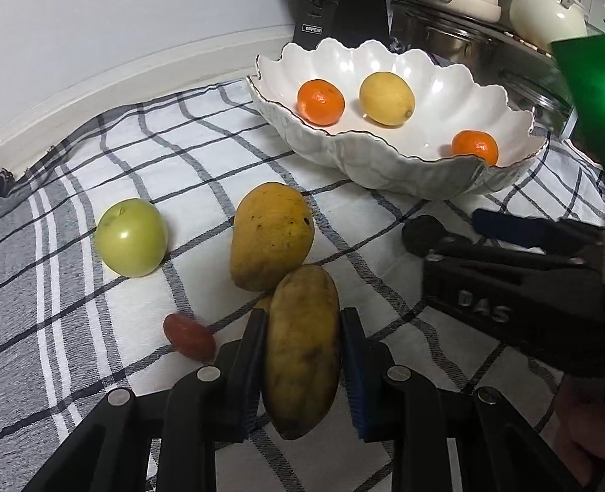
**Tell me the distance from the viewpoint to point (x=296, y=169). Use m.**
Somewhere near 0.254m.

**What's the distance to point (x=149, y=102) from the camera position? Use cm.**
Estimated at 32.3cm.

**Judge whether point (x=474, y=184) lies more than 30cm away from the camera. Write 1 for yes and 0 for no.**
0

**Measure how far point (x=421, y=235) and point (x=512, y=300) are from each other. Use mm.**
Roughly 116mm.

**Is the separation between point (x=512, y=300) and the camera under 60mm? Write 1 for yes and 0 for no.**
0

